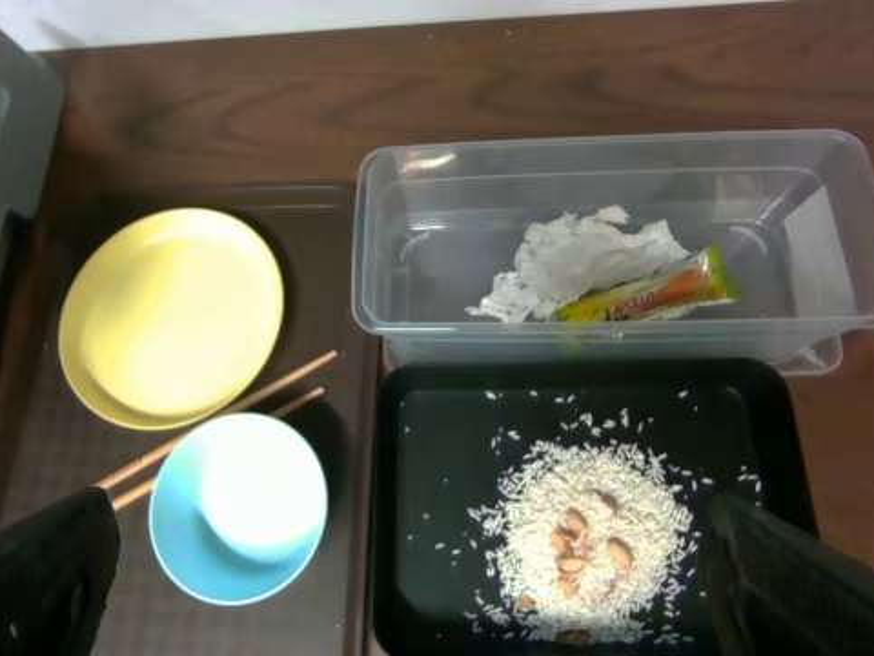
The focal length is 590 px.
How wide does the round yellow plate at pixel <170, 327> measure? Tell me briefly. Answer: roughly 0.186 m
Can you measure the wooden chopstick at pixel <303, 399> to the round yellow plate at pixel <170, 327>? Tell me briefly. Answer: approx 0.132 m
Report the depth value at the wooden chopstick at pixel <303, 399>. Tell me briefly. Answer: The camera is 0.450 m from the wooden chopstick at pixel <303, 399>.
